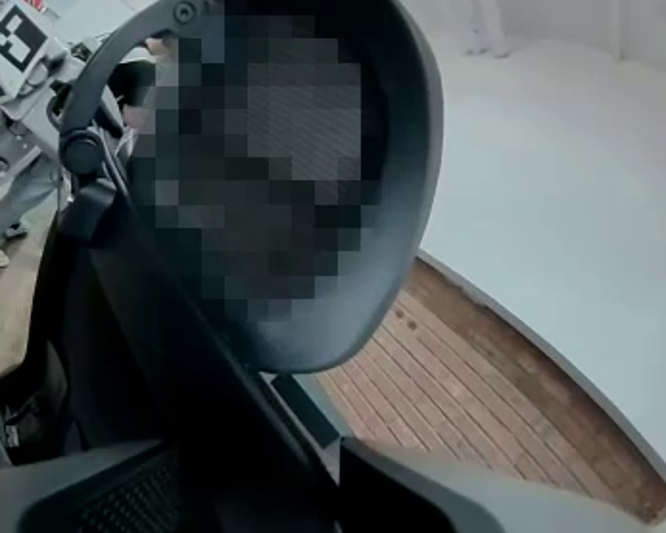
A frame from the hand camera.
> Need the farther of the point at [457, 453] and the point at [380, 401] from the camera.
The point at [380, 401].
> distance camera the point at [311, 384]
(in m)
0.822m.
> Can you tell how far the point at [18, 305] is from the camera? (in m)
0.791m.
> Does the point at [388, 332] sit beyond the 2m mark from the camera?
No.
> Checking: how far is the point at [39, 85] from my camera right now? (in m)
0.173m.
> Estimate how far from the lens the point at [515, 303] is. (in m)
0.897m.
